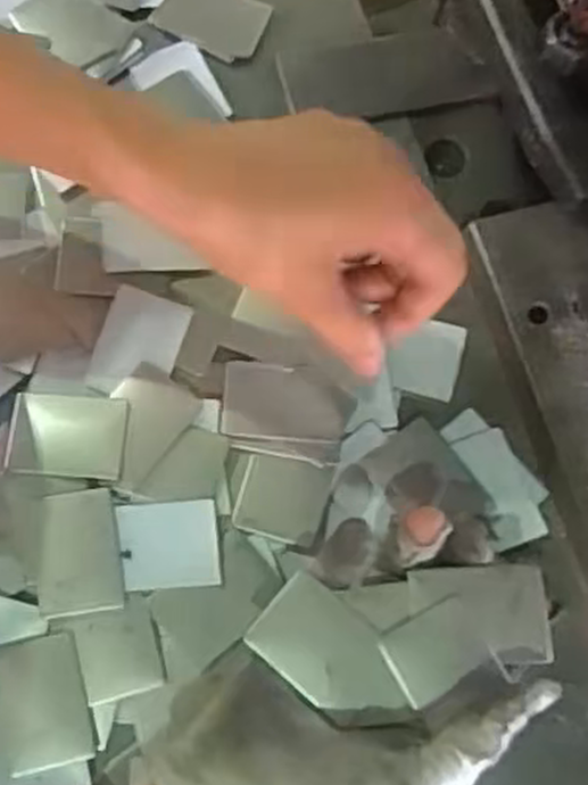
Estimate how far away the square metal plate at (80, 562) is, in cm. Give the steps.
Endpoints: (80, 490), (80, 615)
Actual size: about 5.1 cm
Size in pixels = 615 - 490 = 125 px
Focal length: about 920 px
Distance from the camera = focal length * actual size / size in pixels = 920 * 5.1 / 125 = 37.5 cm
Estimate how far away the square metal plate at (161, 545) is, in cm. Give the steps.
Endpoints: (118, 544), (219, 544)
Actual size: about 4.1 cm
Size in pixels = 219 - 118 = 101 px
Distance from the camera = focal length * actual size / size in pixels = 920 * 4.1 / 101 = 37.3 cm
